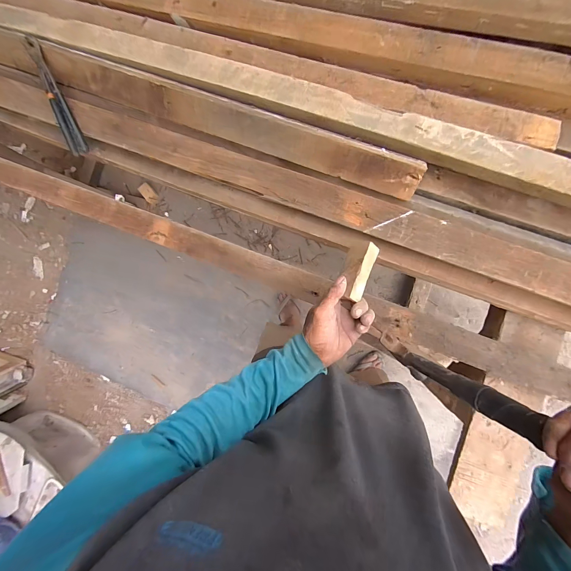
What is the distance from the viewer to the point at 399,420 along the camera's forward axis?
43.4 centimetres

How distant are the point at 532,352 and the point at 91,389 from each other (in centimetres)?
180.7

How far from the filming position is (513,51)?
0.462 meters

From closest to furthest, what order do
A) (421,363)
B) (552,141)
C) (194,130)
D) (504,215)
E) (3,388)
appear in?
(421,363)
(552,141)
(504,215)
(194,130)
(3,388)

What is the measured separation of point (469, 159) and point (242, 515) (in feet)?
1.748

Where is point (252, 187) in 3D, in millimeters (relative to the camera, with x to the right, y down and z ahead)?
(-62, -183, 531)

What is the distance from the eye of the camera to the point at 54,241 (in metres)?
1.530

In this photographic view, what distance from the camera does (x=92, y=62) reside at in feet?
1.806

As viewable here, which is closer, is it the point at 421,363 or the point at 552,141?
the point at 421,363

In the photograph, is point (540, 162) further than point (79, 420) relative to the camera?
No

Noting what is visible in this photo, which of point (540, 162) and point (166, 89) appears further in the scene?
point (166, 89)

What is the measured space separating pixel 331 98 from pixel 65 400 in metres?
1.816

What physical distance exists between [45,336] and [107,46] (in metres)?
1.499

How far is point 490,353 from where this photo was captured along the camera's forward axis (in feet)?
1.622

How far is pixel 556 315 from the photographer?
1.558 ft

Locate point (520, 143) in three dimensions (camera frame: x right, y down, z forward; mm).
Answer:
(369, -223, 448)

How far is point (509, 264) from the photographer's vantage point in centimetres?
45.2

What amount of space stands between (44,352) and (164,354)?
2.227 ft

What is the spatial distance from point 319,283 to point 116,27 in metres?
0.666

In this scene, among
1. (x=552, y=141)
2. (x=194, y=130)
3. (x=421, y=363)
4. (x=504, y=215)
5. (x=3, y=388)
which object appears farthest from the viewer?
(x=3, y=388)

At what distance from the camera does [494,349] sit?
1.622 feet

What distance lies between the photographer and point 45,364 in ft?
4.893

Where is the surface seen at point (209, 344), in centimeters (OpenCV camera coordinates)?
(-36.7, 28.2, 137.6)
